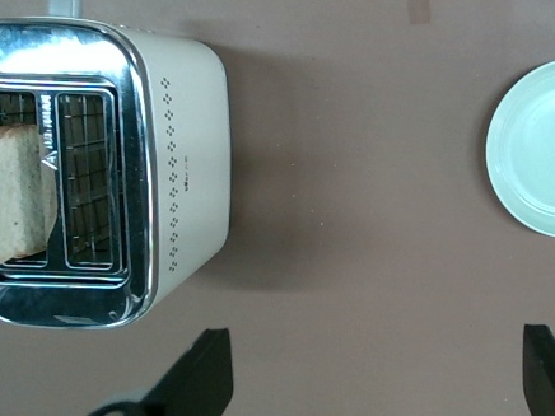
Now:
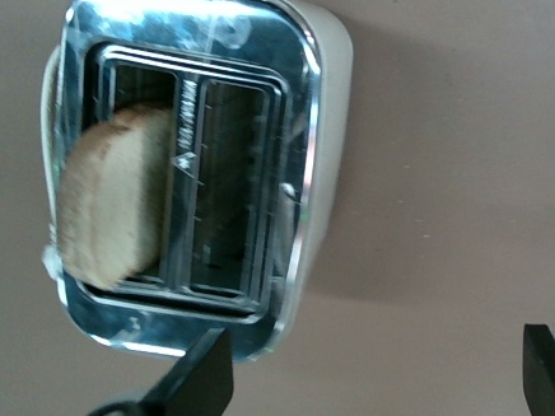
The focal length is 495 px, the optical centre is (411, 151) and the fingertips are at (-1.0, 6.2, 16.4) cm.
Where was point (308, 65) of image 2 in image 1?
[130, 70]
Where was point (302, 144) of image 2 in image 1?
[135, 132]
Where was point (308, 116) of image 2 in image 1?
[136, 109]
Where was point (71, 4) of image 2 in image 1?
out of view
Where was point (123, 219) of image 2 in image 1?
[6, 211]
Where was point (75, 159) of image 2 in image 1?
out of view
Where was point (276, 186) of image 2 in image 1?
[122, 169]
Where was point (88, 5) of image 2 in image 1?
out of view
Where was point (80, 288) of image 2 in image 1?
out of view
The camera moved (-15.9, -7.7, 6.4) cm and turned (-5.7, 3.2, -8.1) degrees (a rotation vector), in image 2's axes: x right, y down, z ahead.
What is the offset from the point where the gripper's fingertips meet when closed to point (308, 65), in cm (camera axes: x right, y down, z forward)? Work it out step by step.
Same point in image 1: (130, 70)
Lens distortion: small
Corrected for the turn = (130, 70) rotated by (5.7, -3.2, 8.1) degrees = (103, -29)
Disparity in x = 103 - 308 = -205 px
Pixels from centre = 103 - 411 = -308 px
Depth = (focal length * move right - pixels from centre * move ahead) / disparity = (495 * (-15.9) - (-308) * 6.4) / (-205) = (-7870.5 - (-1971.2)) / (-205) = -5899.3 / (-205) = 28.8 cm
Right of the camera = (x - centre x) * depth / focal length = (308 - 411) * 28.8 / 495 = -6.0 cm
Down from the camera = (y - centre y) * depth / focal length = (65 - 151) * 28.8 / 495 = -5.0 cm
From the fingertips = (right, down, depth) - fingertips = (-6.0, -5.0, 28.8) - (-1.0, 6.2, 16.4) = (-5.0, -11.2, 12.4) cm
Between the fingers? no
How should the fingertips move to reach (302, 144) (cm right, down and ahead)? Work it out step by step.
Same point in image 1: (135, 132)
Lens distortion: small
Corrected for the turn = (135, 132) rotated by (5.7, -3.2, 8.1) degrees = (103, 38)
Disparity in x = 103 - 302 = -199 px
Pixels from centre = 103 - 411 = -308 px
Depth = (focal length * move right - pixels from centre * move ahead) / disparity = (495 * (-15.9) - (-308) * 6.4) / (-199) = (-7870.5 - (-1971.2)) / (-199) = -5899.3 / (-199) = 29.6 cm
Right of the camera = (x - centre x) * depth / focal length = (302 - 411) * 29.6 / 495 = -6.5 cm
Down from the camera = (y - centre y) * depth / focal length = (144 - 151) * 29.6 / 495 = -0.4 cm
From the fingertips = (right, down, depth) - fingertips = (-6.5, -0.4, 29.6) - (-1.0, 6.2, 16.4) = (-5.5, -6.6, 13.2) cm
Between the fingers? no
